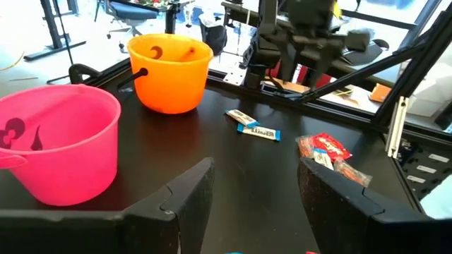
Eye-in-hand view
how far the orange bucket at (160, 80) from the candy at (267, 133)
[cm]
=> Approx. 25.1 centimeters
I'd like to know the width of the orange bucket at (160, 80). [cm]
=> Approx. 14.2 centimeters
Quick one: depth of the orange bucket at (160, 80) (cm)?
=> Approx. 43.3 centimeters
